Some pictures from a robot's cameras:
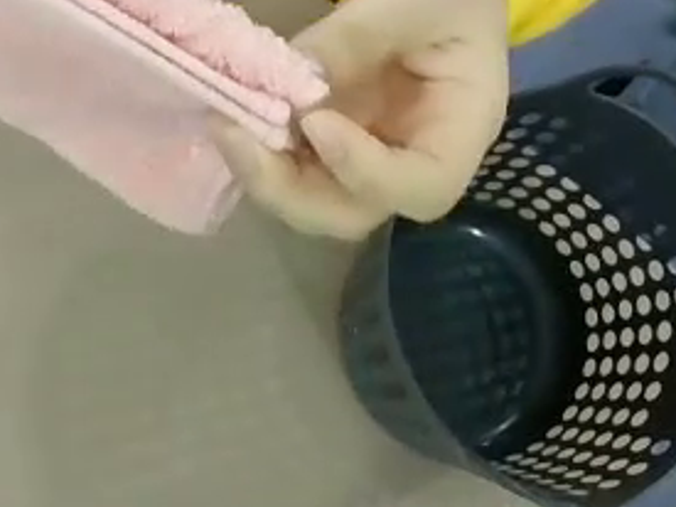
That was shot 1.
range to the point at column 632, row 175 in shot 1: 583 mm
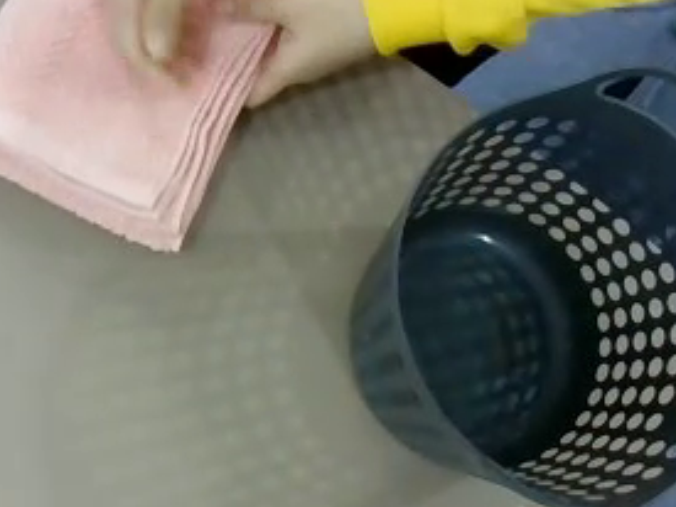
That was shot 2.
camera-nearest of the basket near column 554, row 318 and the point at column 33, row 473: The point at column 33, row 473
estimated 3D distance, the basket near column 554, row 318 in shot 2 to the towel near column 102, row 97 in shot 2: 391 mm
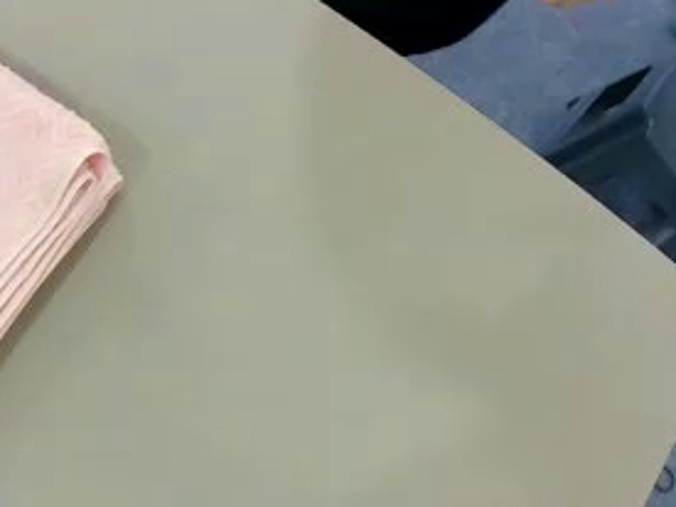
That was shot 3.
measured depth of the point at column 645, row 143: 1351 mm
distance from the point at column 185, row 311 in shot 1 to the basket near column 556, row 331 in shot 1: 297 mm
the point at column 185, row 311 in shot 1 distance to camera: 651 mm
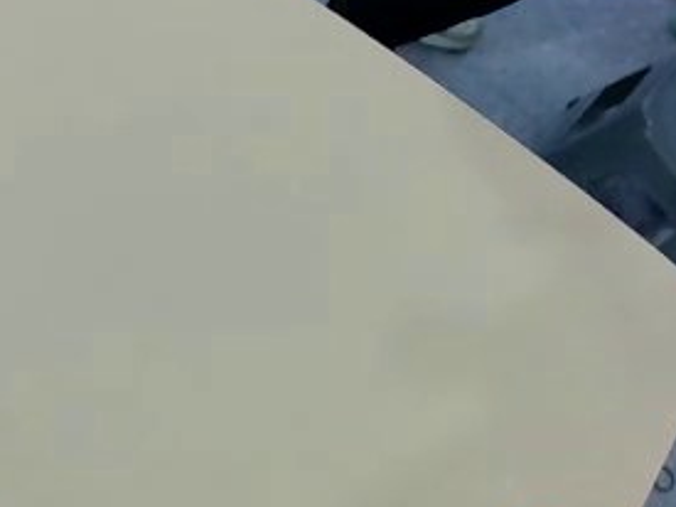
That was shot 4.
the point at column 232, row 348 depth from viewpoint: 651 mm
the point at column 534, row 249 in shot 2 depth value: 703 mm
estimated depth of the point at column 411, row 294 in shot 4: 695 mm
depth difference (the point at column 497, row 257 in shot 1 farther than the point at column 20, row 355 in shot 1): 107 mm
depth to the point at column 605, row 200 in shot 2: 612 mm
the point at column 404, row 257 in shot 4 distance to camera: 700 mm
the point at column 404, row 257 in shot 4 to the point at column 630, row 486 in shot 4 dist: 273 mm
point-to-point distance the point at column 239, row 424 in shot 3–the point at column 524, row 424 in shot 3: 229 mm
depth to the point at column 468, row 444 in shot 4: 680 mm
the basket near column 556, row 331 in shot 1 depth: 709 mm
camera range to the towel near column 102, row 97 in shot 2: 601 mm
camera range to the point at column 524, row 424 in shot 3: 695 mm
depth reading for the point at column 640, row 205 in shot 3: 1420 mm
